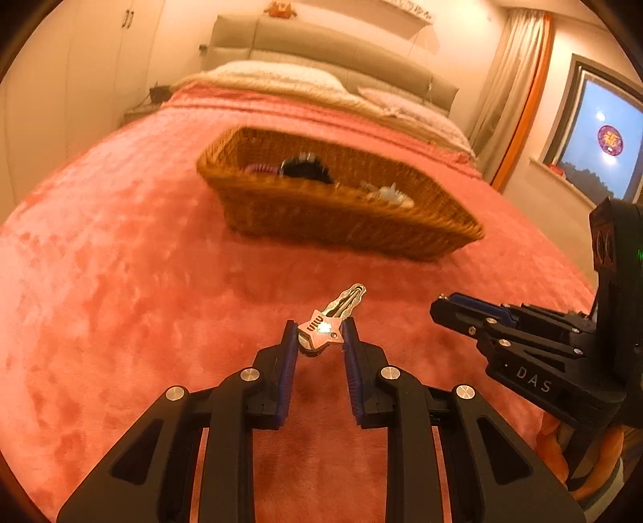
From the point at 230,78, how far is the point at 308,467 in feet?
3.986

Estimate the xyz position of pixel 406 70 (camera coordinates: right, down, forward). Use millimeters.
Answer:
(623, -1434, 1311)

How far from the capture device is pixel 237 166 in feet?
0.845

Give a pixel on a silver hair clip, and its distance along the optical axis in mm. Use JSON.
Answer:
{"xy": [335, 314], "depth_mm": 135}

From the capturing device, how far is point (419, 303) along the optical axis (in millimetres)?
201

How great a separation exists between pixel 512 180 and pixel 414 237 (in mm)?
2134

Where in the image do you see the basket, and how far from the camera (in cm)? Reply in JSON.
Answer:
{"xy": [341, 225], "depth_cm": 20.1}

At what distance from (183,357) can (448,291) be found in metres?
0.234

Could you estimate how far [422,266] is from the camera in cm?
24.7

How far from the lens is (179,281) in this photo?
15.0cm

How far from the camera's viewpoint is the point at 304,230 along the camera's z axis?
207 millimetres

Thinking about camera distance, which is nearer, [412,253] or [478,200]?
[412,253]

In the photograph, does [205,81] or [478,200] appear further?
[205,81]

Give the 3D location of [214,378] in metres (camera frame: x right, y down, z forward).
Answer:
(-0.056, 0.059, 0.112)

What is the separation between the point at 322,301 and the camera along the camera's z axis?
0.175m

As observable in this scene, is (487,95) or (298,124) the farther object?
(487,95)

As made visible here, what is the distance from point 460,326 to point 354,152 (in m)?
0.269

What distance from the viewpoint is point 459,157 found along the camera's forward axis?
118.8 cm

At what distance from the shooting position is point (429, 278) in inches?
9.21
